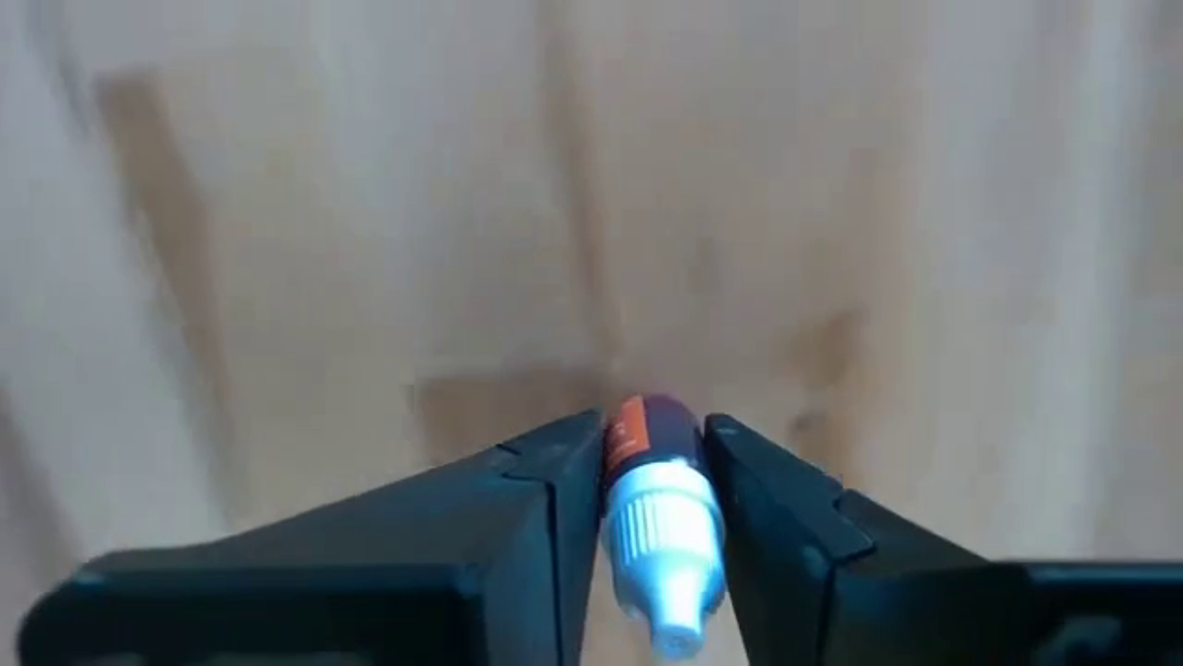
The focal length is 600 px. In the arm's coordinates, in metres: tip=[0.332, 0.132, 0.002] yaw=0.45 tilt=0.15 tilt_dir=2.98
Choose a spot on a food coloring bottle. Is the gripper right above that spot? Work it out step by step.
Food coloring bottle: at (651, 515)
Where the gripper would land: (660, 436)
Offset right in the image ≈ 0.000 m
Offset up in the image ≈ 0.002 m
Image right, in the arm's axes = (cos(yaw), sin(yaw)) = (cos(0.45), sin(0.45)) = (0.900, 0.435)
Image up, in the arm's axes = (-sin(yaw), cos(yaw)) = (-0.435, 0.900)
Move = offset right * image right + offset up * image up = 0.000 * (0.900, 0.435) + 0.002 * (-0.435, 0.900) = (-0.001, 0.002) m
Target = tip + move = (0.332, 0.132) + (-0.001, 0.002) = (0.331, 0.134) m
Length of the move = sqrt((-0.001)^2 + 0.002^2) = 0.002 m
Lined up (within 0.02 m)? 0.002 < 0.02, so yes
